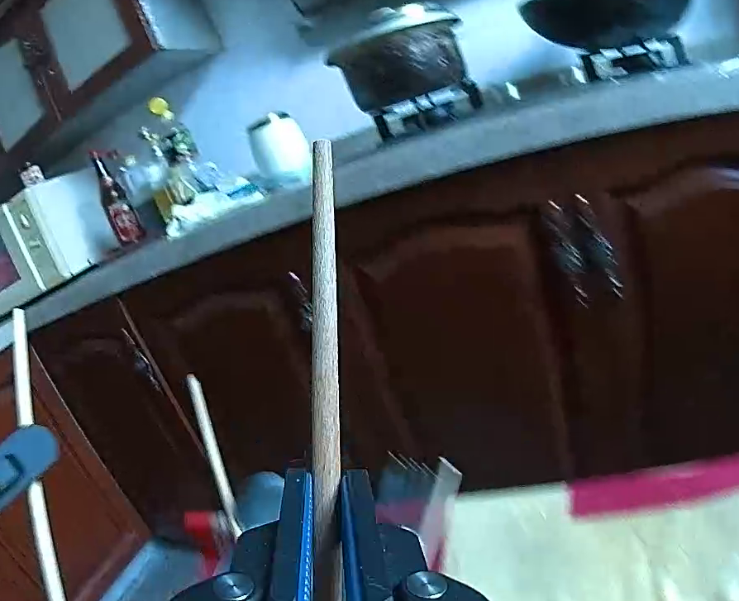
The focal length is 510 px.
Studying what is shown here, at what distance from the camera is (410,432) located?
2.757 ft

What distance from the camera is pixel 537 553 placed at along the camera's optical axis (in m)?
0.314

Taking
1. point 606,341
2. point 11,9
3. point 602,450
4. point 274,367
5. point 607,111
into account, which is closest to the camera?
point 607,111

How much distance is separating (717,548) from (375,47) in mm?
786

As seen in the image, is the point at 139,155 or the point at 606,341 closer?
the point at 606,341

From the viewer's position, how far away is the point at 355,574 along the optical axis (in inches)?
3.14

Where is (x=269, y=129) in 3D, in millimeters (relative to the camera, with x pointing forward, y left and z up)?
(863, 172, 308)

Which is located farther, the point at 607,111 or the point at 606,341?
the point at 606,341

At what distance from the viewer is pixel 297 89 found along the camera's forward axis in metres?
1.207

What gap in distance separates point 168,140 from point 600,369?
0.898 m

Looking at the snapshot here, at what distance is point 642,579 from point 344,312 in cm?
58.2

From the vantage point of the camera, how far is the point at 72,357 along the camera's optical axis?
3.324 ft

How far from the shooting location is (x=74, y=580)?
97.1 cm

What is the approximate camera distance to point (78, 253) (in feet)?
4.056

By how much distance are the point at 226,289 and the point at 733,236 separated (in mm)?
782

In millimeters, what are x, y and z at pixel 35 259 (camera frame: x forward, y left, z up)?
(1170, 900, 136)

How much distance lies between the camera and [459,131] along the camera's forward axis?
2.012ft

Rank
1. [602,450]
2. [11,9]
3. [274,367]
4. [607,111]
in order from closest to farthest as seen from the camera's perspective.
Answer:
[607,111], [602,450], [274,367], [11,9]

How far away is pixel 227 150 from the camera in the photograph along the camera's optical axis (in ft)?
4.345

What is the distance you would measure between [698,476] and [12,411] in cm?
126.2

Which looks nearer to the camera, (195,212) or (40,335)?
(195,212)

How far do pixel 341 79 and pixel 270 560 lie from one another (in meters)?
1.239

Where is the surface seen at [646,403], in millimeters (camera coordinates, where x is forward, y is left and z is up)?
(695, -433, -145)
